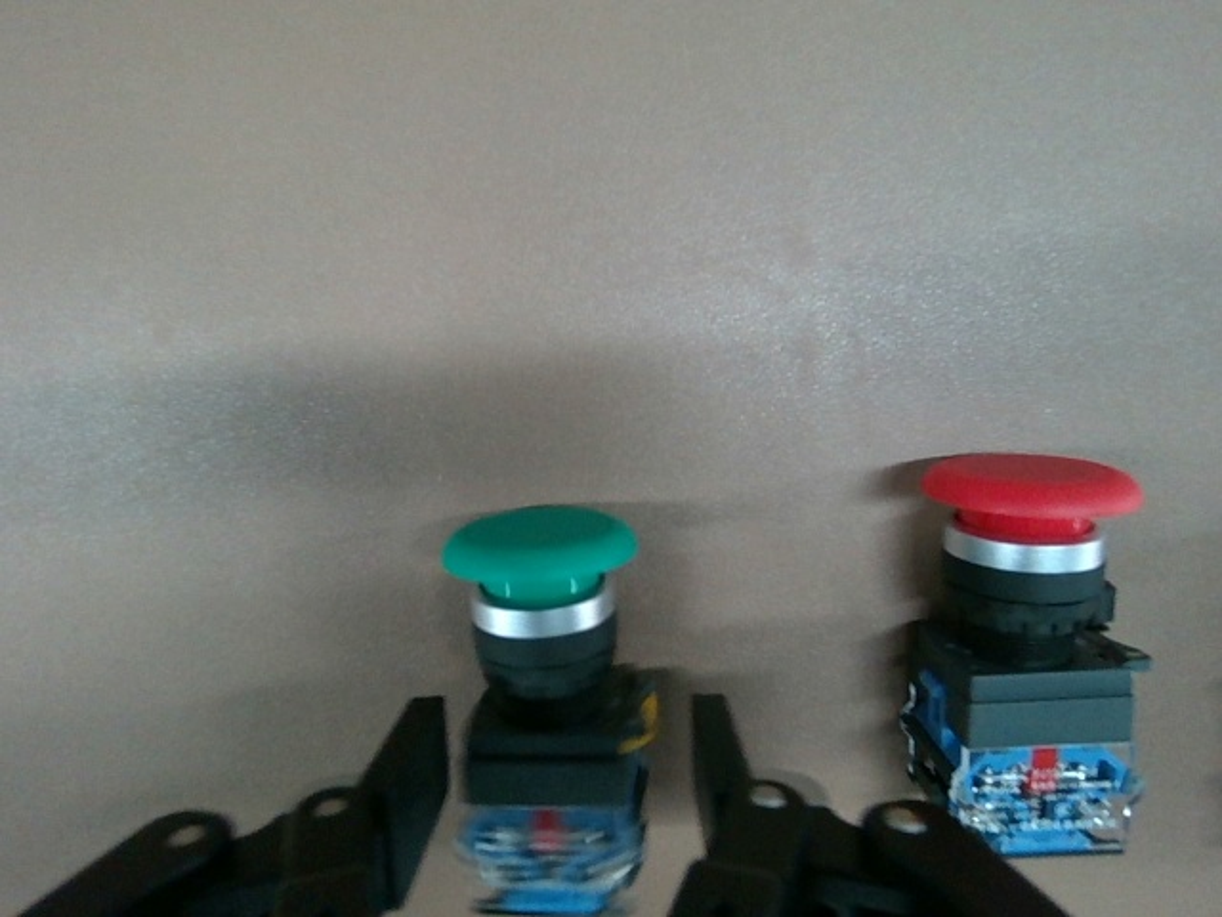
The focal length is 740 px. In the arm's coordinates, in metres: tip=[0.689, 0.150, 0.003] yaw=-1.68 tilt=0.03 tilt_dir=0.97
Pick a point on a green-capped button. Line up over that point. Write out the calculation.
Green-capped button: at (541, 545)
Spot straight below the gripper: (567, 730)
Gap right in the image ≈ -0.003 m
Gap up in the image ≈ 0.045 m
Image right, in the arm's axes = (cos(yaw), sin(yaw)) = (cos(-1.68), sin(-1.68)) = (-0.109, -0.994)
Image up, in the arm's axes = (-sin(yaw), cos(yaw)) = (0.994, -0.109)
Move = gap right × image right + gap up × image up = -0.003 × (-0.109, -0.994) + 0.045 × (0.994, -0.109) = (0.045, -0.002) m
Target = tip + move = (0.689, 0.150) + (0.045, -0.002) = (0.734, 0.148) m
Distance to move = √(0.045² + (-0.002)²) = 0.045 m
Already lined up (within 0.02 m)? 0.045 ≥ 0.02, so no
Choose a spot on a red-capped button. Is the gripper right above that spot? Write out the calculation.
Red-capped button: at (1032, 486)
Spot straight below the gripper: (567, 730)
Gap right in the image ≈ 0.090 m
Gap up in the image ≈ 0.056 m
Image right, in the arm's axes = (cos(yaw), sin(yaw)) = (cos(-1.68), sin(-1.68)) = (-0.109, -0.994)
Image up, in the arm's axes = (-sin(yaw), cos(yaw)) = (0.994, -0.109)
Move = gap right × image right + gap up × image up = 0.090 × (-0.109, -0.994) + 0.056 × (0.994, -0.109) = (0.046, -0.096) m
Target = tip + move = (0.689, 0.150) + (0.046, -0.096) = (0.735, 0.054) m
Distance to move = √(0.046² + (-0.096)²) = 0.106 m
Lined up (within 0.02 m)? 0.106 ≥ 0.02, so no
